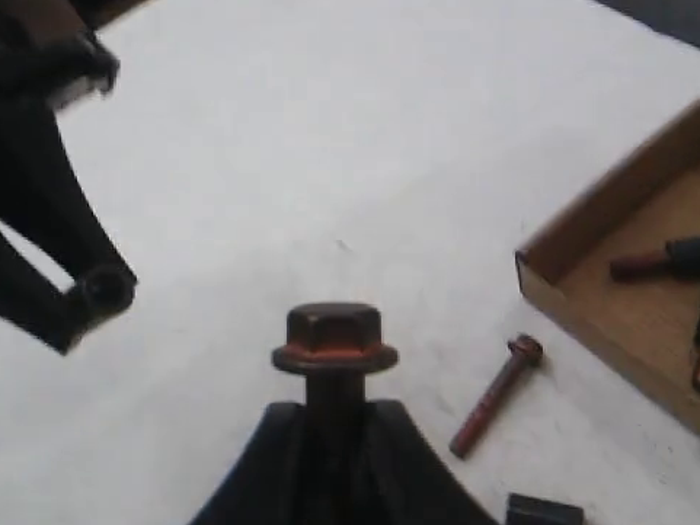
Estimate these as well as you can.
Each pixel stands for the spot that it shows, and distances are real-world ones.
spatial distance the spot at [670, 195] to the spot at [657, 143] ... 39 millimeters
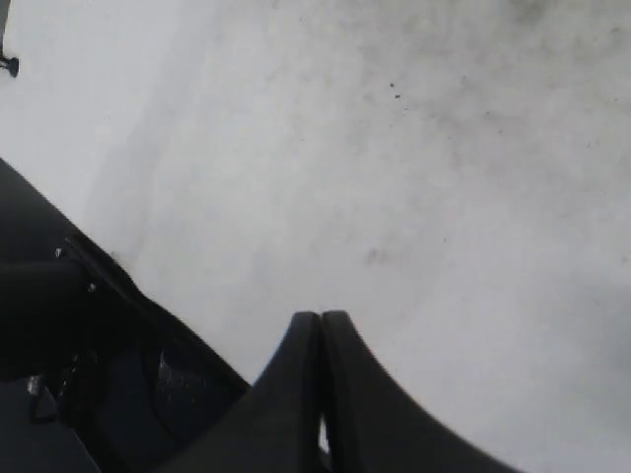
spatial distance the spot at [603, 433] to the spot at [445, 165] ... 133 millimeters
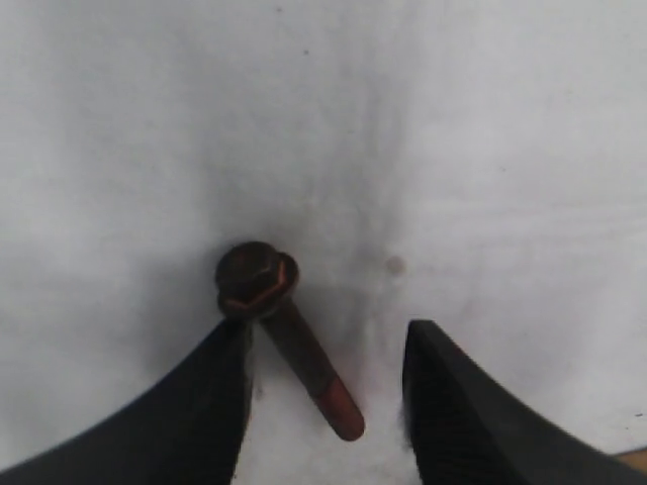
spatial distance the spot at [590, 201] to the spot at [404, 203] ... 53 millimeters
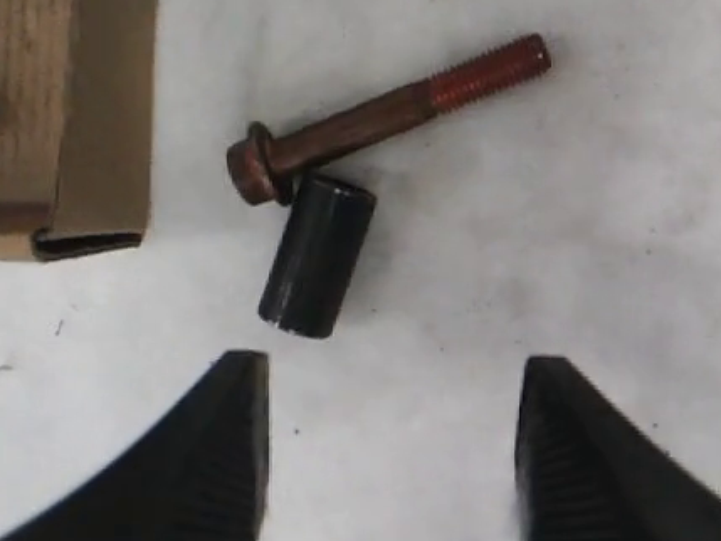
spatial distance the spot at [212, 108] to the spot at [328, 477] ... 93 millimeters
